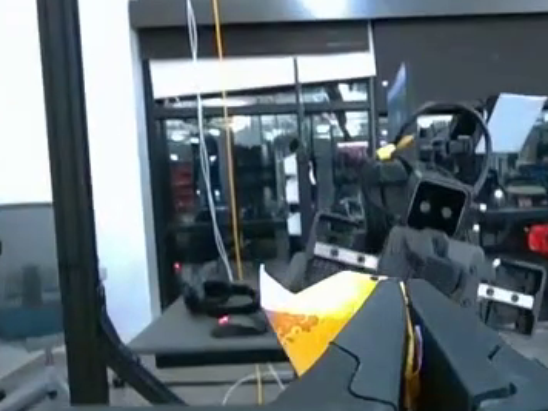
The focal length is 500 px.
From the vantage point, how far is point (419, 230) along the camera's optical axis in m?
0.384

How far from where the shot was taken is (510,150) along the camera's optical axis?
3.150 meters

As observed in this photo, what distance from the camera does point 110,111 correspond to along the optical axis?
11.626 ft

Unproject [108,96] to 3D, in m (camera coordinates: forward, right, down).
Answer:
(3.549, -1.070, -0.723)

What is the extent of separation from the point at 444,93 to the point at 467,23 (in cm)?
49.1

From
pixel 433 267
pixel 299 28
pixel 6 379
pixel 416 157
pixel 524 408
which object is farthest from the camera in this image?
pixel 299 28

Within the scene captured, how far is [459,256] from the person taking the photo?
0.344 metres

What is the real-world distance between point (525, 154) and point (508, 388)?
3730 millimetres

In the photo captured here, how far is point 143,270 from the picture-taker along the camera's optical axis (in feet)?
11.874

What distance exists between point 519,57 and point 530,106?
0.489 metres

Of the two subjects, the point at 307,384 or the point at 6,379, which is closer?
the point at 307,384

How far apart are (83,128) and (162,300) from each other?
3.229 meters

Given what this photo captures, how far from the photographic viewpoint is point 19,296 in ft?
10.136

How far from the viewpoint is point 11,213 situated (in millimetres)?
3103

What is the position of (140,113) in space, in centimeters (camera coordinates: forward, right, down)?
(370.0, -90.2, -64.3)

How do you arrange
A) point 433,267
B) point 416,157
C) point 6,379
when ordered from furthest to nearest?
point 6,379
point 416,157
point 433,267

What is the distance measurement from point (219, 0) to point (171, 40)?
1.444ft

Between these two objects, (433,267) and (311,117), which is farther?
(311,117)

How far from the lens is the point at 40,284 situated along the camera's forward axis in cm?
317.4

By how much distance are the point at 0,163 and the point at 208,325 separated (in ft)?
7.414

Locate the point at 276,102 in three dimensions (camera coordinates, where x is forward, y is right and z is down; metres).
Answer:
(3.591, 0.034, -0.728)

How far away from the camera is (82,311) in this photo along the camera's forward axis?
25.87 inches

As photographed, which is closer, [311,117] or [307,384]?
[307,384]
